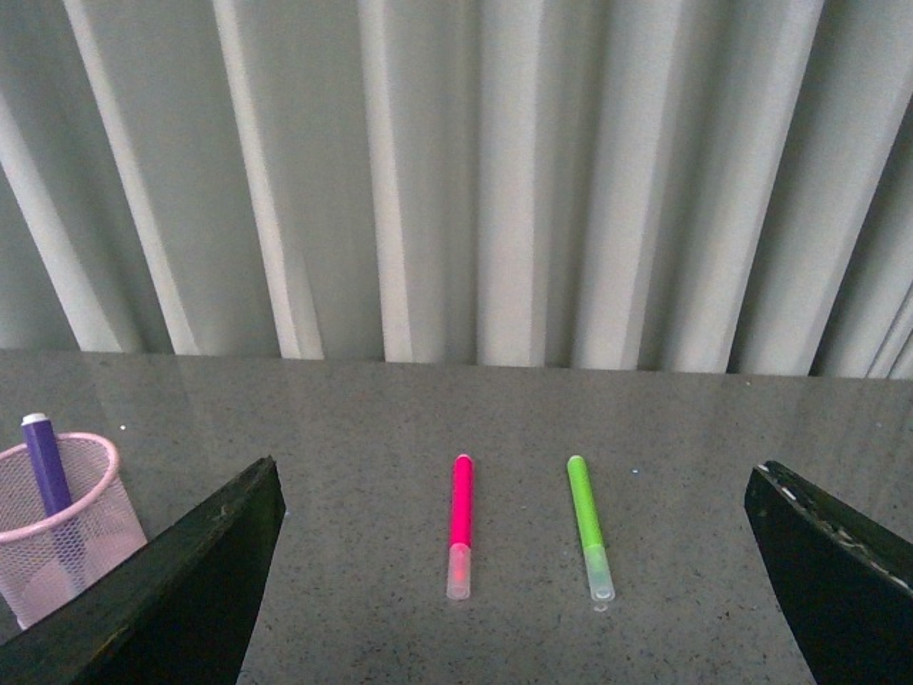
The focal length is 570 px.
how far left-right is the green marker relative to the hand
Tell me briefly.
About 0.089 meters to the right.
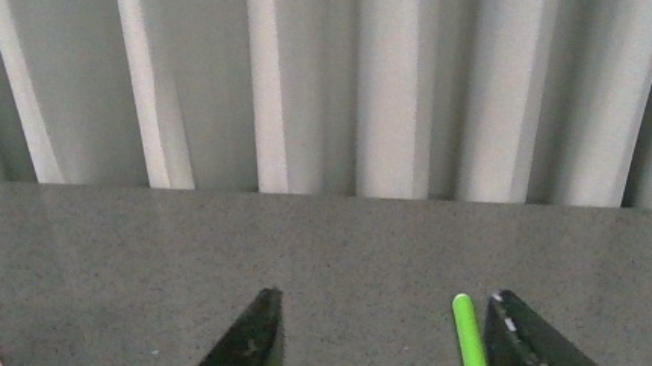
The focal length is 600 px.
how far left-right is the green marker relative to the hand
Tell me briefly.
About 0.096 meters to the right.
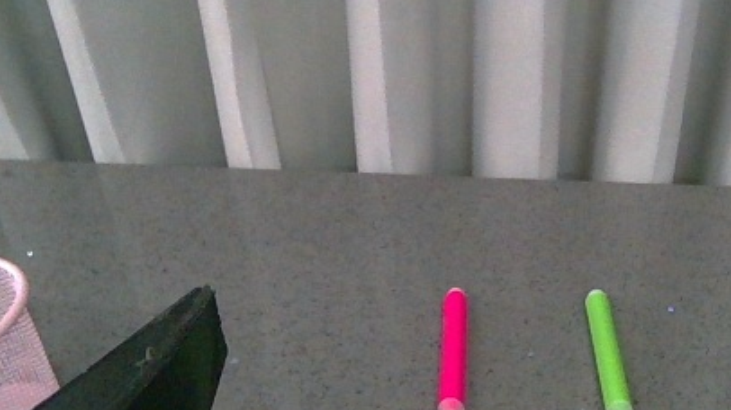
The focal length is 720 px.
how far left-right is the pink pen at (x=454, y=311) relative to the hand
Tell me briefly.
About 0.003 meters to the left.
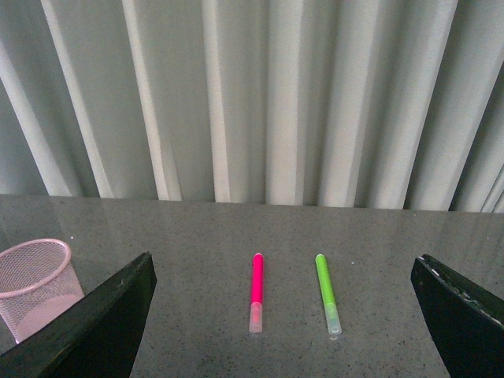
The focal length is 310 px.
how far left-right is the green marker relative to the hand
Tell me briefly.
About 0.093 meters to the right.
